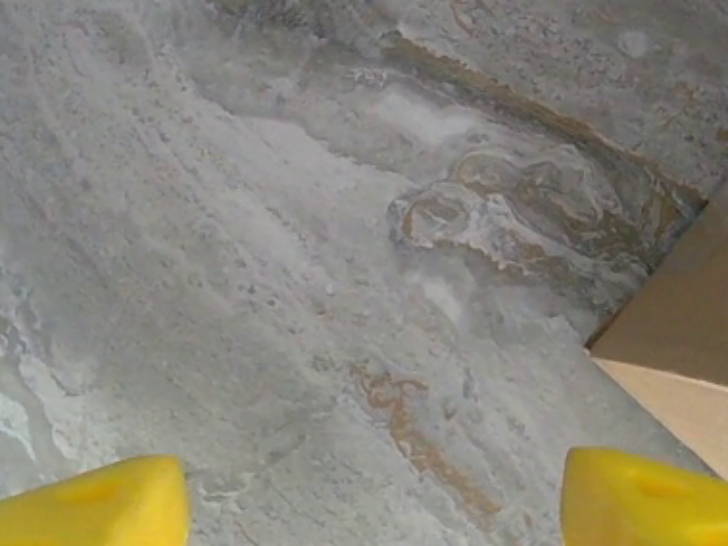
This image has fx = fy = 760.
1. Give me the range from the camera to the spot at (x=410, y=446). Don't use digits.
Twenty-seven centimetres
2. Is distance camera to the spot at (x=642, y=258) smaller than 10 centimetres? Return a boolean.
False
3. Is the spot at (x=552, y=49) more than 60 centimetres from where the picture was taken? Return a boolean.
False
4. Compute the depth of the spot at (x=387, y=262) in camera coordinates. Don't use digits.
Twenty-seven centimetres
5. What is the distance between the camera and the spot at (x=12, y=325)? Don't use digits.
Twenty-seven centimetres
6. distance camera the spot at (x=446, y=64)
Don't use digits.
Twenty-seven centimetres
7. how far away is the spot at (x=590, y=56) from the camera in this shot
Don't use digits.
Twenty-seven centimetres
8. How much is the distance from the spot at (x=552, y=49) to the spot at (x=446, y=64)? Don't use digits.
Four centimetres
